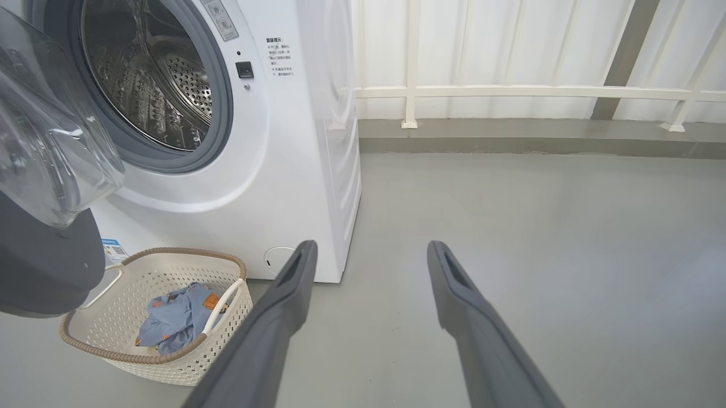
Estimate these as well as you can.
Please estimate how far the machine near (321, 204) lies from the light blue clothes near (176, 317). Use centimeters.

Approx. 30.6 cm

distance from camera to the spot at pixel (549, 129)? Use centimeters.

Approx. 117.8 cm

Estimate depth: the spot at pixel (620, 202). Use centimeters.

Approx. 82.0 cm

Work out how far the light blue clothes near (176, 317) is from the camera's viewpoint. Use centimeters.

Approx. 46.1 cm

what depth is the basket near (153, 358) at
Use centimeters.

Approx. 38.3 cm

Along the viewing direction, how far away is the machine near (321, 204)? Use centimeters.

Approx. 48.4 cm

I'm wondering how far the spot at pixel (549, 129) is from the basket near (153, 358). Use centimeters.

Approx. 145.3 cm

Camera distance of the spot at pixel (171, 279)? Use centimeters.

Approx. 60.0 cm

